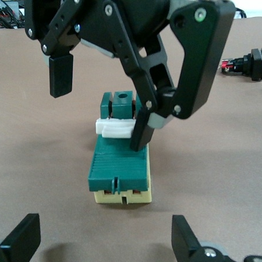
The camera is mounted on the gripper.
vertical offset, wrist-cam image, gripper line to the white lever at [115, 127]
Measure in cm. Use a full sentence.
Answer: In the end effector frame, the vertical misalignment between the approach axis and the white lever at [115, 127] is 7.2 cm up.
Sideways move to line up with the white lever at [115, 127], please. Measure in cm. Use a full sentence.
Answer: The left/right displacement of the white lever at [115, 127] relative to the tool tip is 0.7 cm right.
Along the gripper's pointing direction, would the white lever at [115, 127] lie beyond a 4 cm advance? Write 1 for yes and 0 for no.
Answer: 0
